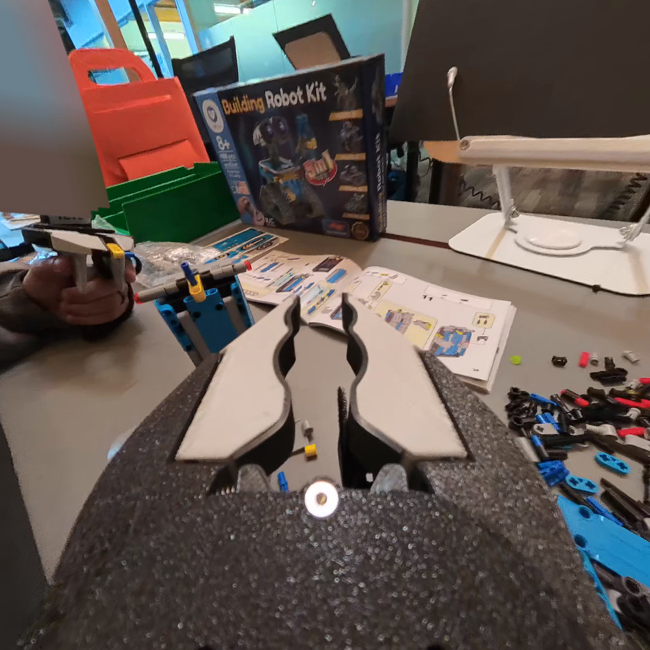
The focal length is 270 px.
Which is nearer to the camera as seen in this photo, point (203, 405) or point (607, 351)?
point (203, 405)

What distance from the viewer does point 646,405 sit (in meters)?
0.19

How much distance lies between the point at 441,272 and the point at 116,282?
38.7 cm

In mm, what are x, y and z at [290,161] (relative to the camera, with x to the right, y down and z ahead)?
(-54, -260, 435)

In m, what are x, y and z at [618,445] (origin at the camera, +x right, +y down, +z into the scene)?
(0.189, 0.078, 0.175)

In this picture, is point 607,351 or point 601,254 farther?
point 601,254

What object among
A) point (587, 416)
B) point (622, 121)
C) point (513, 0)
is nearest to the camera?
point (587, 416)

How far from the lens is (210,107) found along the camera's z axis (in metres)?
0.45

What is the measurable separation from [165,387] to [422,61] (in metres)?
0.48

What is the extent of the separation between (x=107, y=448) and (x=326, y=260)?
311mm

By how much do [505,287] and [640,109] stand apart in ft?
0.56

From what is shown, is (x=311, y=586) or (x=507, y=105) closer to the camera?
(x=311, y=586)

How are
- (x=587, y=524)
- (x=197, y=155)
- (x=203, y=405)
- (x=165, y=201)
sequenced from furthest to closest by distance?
(x=197, y=155) → (x=165, y=201) → (x=587, y=524) → (x=203, y=405)

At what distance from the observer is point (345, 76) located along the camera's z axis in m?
0.32

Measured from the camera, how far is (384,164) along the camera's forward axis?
407 millimetres

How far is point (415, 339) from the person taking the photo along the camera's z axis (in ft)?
0.88

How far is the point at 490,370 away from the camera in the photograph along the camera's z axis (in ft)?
0.75

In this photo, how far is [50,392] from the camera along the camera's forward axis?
28.0 cm

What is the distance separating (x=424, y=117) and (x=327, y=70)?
0.13 meters

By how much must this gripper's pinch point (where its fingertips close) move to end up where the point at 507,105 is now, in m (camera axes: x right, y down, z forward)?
(0.190, -0.211, 0.130)

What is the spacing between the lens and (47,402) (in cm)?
27.1

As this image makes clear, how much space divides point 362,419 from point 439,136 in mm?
394

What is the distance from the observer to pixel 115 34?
378.3 cm

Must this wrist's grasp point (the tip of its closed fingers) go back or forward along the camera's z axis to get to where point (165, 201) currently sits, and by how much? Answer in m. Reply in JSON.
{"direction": "forward", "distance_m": 0.342}

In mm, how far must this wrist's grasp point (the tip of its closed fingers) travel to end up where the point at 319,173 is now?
346

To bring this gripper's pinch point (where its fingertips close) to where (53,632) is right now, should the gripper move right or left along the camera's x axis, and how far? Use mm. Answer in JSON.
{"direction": "left", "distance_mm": 39}

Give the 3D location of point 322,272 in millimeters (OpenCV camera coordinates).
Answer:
(-4, -71, 366)
